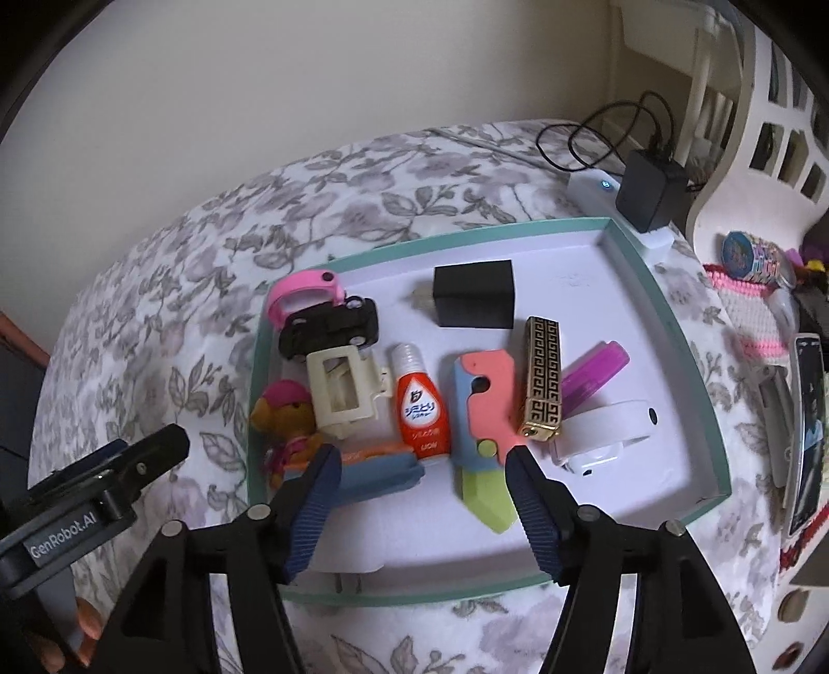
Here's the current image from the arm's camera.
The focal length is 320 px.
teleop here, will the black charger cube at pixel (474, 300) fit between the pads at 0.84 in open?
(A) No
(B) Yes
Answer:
(A) No
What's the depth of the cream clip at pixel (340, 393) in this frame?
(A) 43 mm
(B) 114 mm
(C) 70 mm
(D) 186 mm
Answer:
(D) 186 mm
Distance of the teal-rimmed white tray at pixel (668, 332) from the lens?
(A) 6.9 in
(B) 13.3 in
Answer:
(A) 6.9 in
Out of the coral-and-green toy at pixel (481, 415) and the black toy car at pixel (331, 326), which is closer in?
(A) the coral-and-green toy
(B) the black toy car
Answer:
(A) the coral-and-green toy
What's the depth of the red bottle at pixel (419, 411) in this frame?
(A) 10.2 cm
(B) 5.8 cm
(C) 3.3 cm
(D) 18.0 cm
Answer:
(D) 18.0 cm
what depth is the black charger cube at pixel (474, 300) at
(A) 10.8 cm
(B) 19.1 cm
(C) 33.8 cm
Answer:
(B) 19.1 cm
